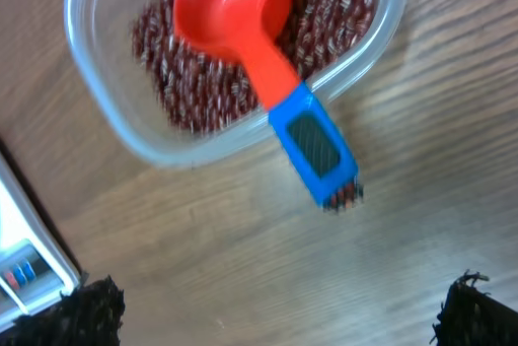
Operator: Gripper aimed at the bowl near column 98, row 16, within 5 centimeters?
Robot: no
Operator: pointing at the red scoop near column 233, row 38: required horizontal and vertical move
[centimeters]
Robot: 2.5 to the left / 6.7 up
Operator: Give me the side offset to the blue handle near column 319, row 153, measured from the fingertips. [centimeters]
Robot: 1.3 to the right
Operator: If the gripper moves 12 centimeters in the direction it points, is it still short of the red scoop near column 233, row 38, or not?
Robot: no
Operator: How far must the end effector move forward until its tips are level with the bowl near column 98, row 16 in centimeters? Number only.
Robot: 12.1
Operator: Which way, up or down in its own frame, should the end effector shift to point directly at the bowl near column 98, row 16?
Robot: up
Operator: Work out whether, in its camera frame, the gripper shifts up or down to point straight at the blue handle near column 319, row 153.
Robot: up
